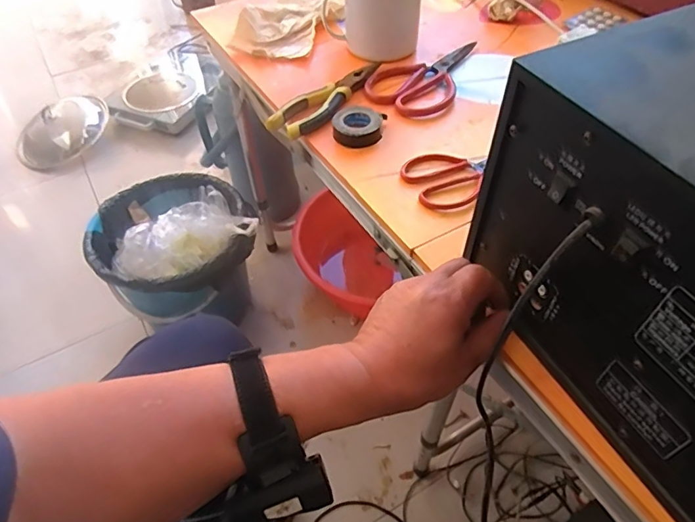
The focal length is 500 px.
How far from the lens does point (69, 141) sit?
1415 mm

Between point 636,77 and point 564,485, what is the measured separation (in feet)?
2.241

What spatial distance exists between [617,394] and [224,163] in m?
1.023

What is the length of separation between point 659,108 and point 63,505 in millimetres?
355

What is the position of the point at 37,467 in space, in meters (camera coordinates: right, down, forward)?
(-0.152, 0.101, 0.243)

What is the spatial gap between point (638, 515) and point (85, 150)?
1.534 metres

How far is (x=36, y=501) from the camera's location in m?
0.240

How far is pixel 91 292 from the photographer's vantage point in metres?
1.269

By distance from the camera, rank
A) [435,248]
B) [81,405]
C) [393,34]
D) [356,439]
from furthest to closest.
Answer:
[356,439], [393,34], [435,248], [81,405]

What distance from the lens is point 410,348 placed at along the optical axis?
1.081 ft

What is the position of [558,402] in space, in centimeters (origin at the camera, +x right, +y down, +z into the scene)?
(14.9, 10.0, 35.2)

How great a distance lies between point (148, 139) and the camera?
145.8cm

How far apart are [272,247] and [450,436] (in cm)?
57.7

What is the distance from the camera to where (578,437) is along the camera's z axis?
34.7cm

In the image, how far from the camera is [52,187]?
4.580 feet

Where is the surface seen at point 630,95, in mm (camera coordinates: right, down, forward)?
(145, -85, 255)

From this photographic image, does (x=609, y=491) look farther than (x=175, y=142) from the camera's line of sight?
No

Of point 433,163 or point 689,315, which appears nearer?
point 689,315

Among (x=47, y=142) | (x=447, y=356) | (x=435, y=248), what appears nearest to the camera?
(x=447, y=356)

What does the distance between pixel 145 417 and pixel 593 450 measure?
11.40 inches

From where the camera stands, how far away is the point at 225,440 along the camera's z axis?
0.955 ft

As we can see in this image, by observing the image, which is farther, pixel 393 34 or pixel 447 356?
pixel 393 34

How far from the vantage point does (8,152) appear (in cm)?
143.7
